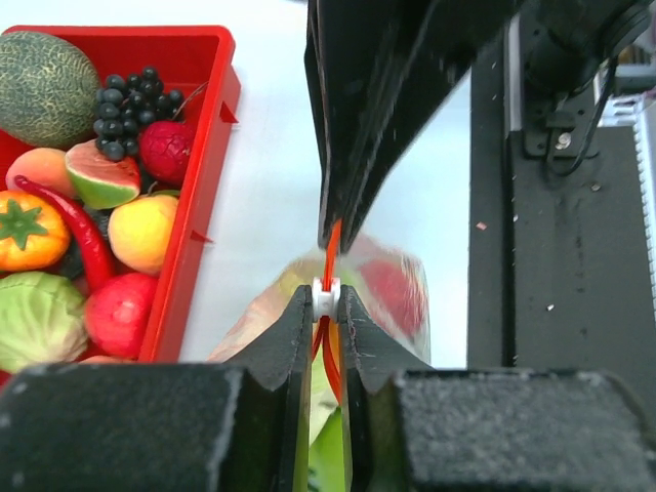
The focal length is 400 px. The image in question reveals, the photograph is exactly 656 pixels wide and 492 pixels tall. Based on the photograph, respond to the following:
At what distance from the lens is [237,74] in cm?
49.3

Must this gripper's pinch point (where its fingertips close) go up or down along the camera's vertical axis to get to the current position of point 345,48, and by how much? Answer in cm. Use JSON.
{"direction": "up", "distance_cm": 6.8}

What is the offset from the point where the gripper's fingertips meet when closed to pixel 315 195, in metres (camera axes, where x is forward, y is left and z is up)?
(0.287, 0.016, 0.076)

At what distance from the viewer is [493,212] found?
410 millimetres

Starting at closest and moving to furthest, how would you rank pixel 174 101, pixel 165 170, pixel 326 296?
pixel 326 296, pixel 165 170, pixel 174 101

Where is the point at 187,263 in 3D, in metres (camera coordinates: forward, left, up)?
(0.390, 0.141, -0.014)

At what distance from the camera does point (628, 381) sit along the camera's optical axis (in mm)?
343

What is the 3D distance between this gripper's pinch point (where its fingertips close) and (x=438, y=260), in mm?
273

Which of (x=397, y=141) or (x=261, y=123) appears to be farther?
(x=261, y=123)

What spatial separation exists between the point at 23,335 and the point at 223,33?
0.347 meters

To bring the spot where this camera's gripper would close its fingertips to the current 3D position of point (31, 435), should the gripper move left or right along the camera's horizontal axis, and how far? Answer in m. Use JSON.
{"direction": "left", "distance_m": 0.021}

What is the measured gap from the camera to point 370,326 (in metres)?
0.106

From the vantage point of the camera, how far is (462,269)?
1.294 ft

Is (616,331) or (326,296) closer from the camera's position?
(326,296)

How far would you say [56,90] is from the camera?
15.98 inches

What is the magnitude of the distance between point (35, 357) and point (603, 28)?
55.4cm

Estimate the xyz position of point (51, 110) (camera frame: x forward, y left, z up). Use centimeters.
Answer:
(41.0, 28.9, 14.4)

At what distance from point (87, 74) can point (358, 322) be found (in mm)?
476

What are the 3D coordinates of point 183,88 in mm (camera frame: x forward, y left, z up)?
(488, 181, 197)

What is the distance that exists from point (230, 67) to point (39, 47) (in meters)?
0.190

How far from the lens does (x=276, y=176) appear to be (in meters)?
0.448

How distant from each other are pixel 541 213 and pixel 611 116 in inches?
5.23

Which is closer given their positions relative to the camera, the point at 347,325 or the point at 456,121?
the point at 347,325

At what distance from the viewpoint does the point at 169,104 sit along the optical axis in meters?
0.454

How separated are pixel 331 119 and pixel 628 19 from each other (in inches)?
12.81

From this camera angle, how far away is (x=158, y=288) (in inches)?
13.73

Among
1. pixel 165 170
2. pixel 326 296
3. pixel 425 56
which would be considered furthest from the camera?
pixel 165 170
